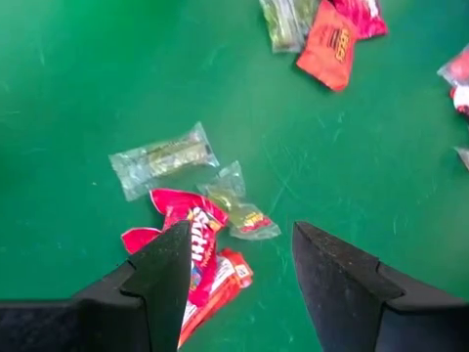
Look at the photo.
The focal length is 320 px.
Prompt: Seen from the wrist camera, is moving the pale greenish crinkly-wrapped sweet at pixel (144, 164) toward the red candy packet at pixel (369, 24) a move to the right or to the left? Answer in JSON.
Response: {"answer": "right"}

Prompt: Can you tell me whether moving the gripper 10 cm forward would bring its fingertips beyond the red candy packet? Answer in JSON.
Response: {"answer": false}

Prompt: Is 6 cm of forward travel enough to carry the fingertips beyond the point where they line up with the pale greenish crinkly-wrapped sweet? Answer in JSON.
Response: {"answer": false}

Prompt: Considering only the image's vertical axis, to reach the red candy packet, which way does the pale greenish crinkly-wrapped sweet need to move? Answer in JSON.
Response: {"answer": "up"}

